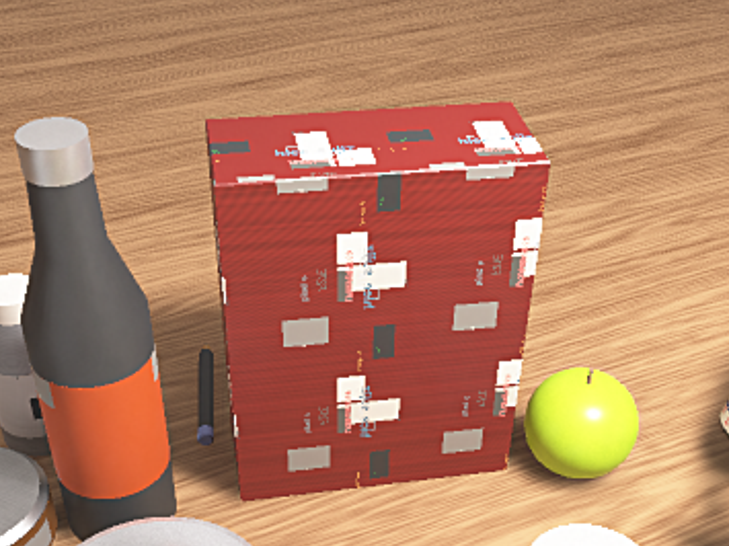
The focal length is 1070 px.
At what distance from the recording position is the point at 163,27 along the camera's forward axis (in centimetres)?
116.6

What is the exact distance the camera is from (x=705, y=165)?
0.940 m

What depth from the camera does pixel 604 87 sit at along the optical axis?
106.7 cm

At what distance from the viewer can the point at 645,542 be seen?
0.577 metres
